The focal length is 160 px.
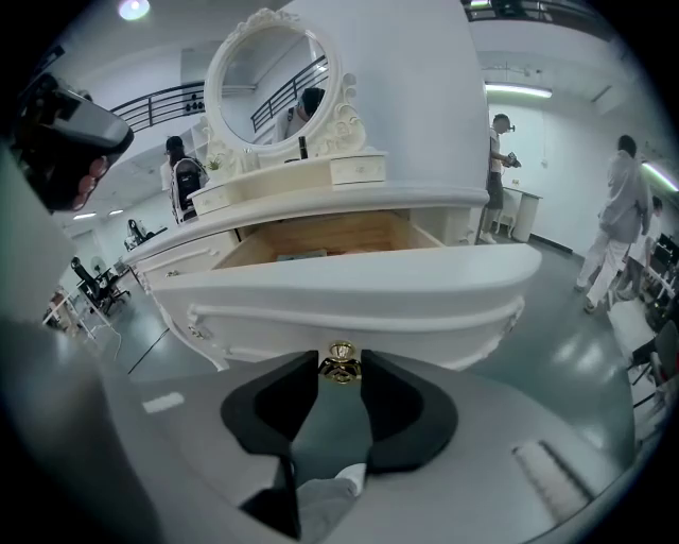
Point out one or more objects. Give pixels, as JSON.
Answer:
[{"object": "small gold knob", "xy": [341, 363]}, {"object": "drawer", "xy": [349, 287]}]

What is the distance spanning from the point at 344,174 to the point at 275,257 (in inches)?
12.87

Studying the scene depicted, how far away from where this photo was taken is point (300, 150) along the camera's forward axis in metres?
0.420

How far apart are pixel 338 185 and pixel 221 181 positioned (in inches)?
16.54

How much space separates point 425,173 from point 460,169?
0.486ft

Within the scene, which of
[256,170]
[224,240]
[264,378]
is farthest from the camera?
[256,170]

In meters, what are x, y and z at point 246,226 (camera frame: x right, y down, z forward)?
(-0.180, -0.089, 0.283)

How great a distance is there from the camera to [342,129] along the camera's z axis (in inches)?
17.59

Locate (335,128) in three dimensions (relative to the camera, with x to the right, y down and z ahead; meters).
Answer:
(-0.010, -0.504, 0.449)

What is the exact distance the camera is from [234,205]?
1.592ft

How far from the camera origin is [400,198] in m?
0.210

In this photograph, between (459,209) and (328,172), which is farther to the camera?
(328,172)

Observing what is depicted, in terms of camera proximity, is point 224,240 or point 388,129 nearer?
point 224,240

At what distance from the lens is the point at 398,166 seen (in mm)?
622

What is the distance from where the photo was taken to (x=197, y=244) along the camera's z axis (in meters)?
0.268

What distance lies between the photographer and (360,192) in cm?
21.3

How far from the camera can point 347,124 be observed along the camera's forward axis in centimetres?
44.2

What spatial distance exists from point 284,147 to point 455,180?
684mm
